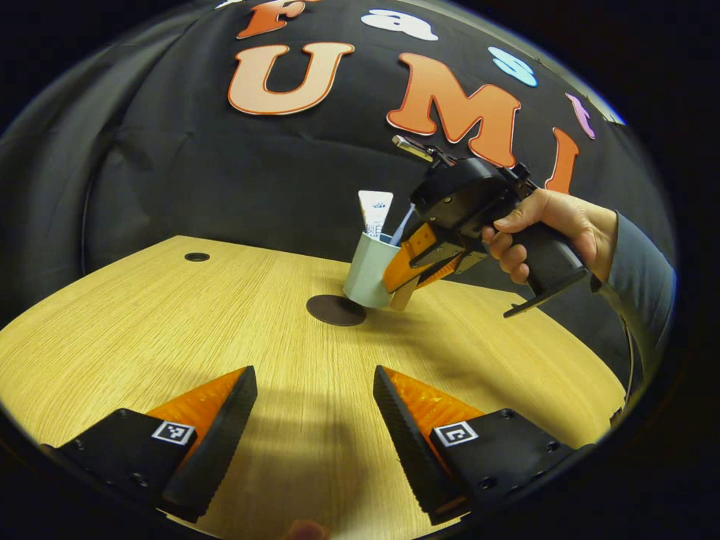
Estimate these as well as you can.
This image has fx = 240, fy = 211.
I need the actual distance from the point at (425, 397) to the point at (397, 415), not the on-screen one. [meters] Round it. 0.02 m.
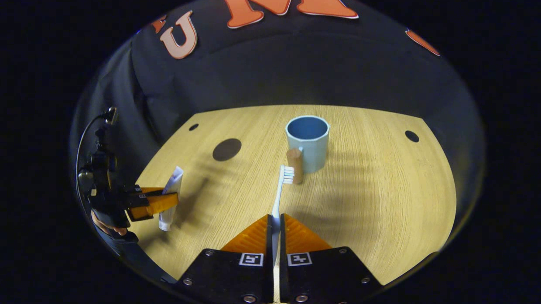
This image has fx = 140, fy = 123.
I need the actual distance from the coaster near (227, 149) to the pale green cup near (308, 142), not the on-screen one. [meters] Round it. 0.28 m.
